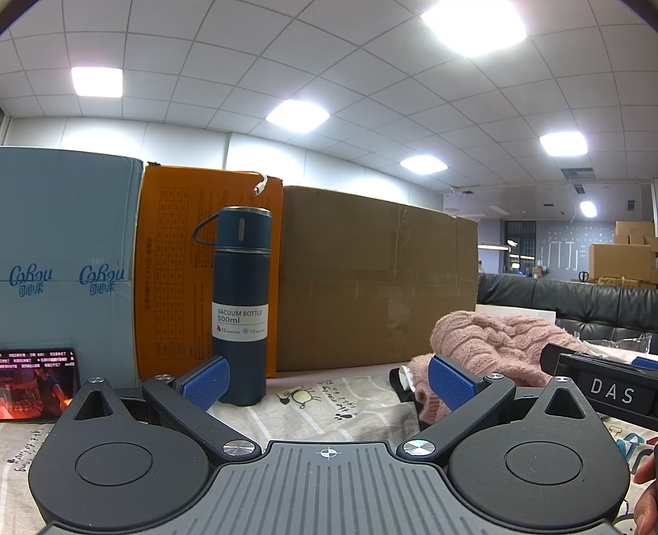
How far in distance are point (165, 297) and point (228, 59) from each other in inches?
104.09

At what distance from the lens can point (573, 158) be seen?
281.2cm

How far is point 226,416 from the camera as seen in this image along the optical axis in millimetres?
282

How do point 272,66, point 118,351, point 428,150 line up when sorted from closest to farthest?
1. point 118,351
2. point 272,66
3. point 428,150

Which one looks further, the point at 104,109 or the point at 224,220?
the point at 104,109

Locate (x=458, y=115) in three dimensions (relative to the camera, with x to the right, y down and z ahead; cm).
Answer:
(137.1, -178.6, 271.7)

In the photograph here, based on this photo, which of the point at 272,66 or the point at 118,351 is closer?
the point at 118,351

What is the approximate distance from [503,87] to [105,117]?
14.521 feet

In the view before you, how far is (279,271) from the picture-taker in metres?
0.421

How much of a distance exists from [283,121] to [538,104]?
112.32 inches

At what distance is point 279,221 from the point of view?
16.00 inches

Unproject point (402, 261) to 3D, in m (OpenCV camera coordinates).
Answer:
(0.121, -0.035, 0.502)

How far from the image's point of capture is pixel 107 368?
259 mm

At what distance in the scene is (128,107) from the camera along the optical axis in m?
2.558

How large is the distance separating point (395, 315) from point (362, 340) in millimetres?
71

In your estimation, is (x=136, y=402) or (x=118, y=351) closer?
(x=136, y=402)

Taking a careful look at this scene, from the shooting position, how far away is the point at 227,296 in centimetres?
30.9

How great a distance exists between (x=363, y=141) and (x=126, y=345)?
4.135m

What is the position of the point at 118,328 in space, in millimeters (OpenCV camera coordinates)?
(-228, 49, 270)

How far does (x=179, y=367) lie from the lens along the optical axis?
35.1 cm

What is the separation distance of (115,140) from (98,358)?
3.953 m

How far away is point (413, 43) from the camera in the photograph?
5.664 ft

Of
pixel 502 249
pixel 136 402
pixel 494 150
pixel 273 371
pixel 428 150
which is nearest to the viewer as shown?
pixel 136 402
